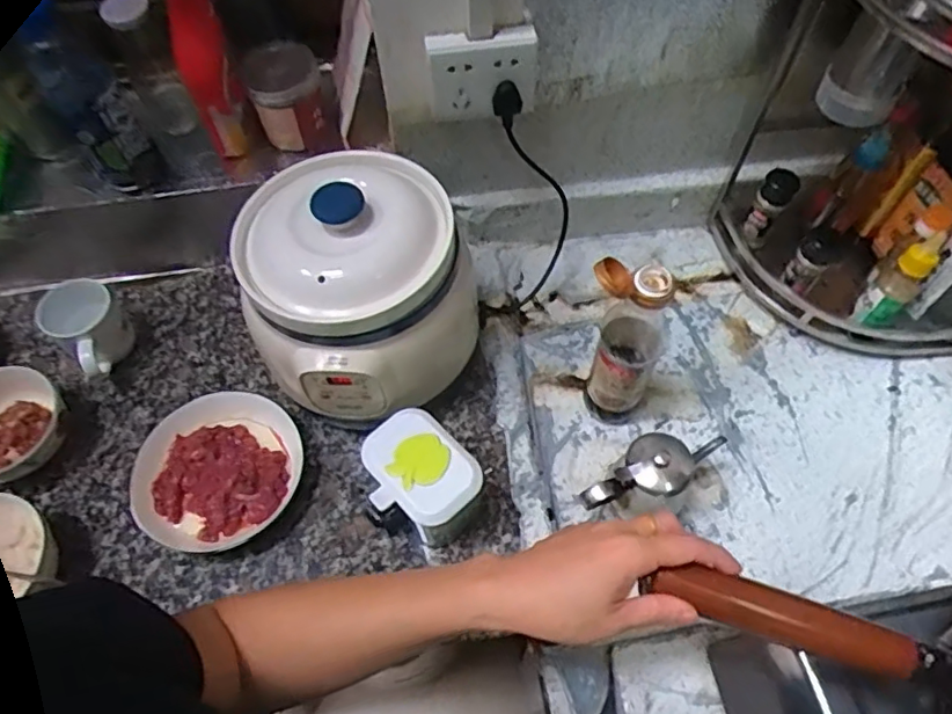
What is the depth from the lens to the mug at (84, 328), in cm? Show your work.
Edges: (52, 287), (124, 358)
Real size across the view ≈ 11.6 cm
Size in the image = √((124 − 52)² + (358 − 287)²) = 101 px
Focal length ≈ 670 px
Distance from the camera = focal length × real size ÷ size in the image = 670 × 11.6 ÷ 101 = 77.0 cm
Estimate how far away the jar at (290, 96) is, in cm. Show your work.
Edges: (269, 43), (319, 152)
Real size across the view ≈ 13.9 cm
Size in the image = √((319 − 269)² + (152 − 43)²) = 120 px
Distance from the camera = focal length × real size ÷ size in the image = 670 × 13.9 ÷ 120 = 77.6 cm
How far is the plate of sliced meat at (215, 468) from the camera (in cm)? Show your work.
Edges: (131, 472), (302, 472)
Real size across the view ≈ 18.1 cm
Size in the image = 302 − 131 = 171 px
Distance from the camera = focal length × real size ÷ size in the image = 670 × 18.1 ÷ 171 = 70.9 cm
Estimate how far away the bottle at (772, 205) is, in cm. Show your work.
Edges: (794, 172), (745, 242)
Real size across the view ≈ 10.7 cm
Size in the image = √((794 − 745)² + (242 − 172)²) = 85 px
Distance from the camera = focal length × real size ÷ size in the image = 670 × 10.7 ÷ 85 = 84.3 cm
